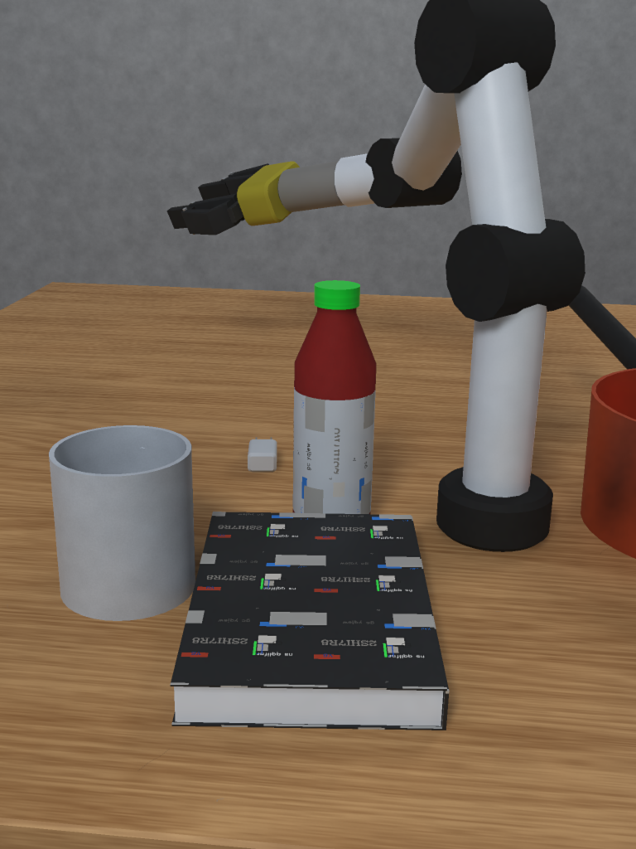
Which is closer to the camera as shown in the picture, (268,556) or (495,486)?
(268,556)

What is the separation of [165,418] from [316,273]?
301.7 centimetres

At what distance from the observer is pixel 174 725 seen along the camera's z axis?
473mm

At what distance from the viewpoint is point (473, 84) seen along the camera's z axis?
0.60m

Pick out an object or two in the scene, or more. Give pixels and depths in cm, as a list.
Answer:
- mug (123,521): 54.2 cm
- bottle (334,407): 62.7 cm

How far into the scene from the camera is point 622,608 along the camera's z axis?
1.926 ft

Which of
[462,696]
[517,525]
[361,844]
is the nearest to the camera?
[361,844]

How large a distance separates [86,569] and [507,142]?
1.190ft

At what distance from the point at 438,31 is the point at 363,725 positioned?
1.366 feet

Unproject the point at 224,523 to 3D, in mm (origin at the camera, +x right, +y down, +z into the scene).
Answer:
(-62, 65, 633)

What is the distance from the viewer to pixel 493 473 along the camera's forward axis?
649 millimetres

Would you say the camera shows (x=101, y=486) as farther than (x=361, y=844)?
Yes

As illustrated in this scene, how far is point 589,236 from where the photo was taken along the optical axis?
12.740 ft

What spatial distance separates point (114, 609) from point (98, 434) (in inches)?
4.41

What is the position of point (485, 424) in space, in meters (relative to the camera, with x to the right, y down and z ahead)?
(0.112, 0.000, 0.642)

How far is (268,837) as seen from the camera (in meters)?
0.41

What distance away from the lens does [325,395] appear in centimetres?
62.5

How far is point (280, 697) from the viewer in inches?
18.49
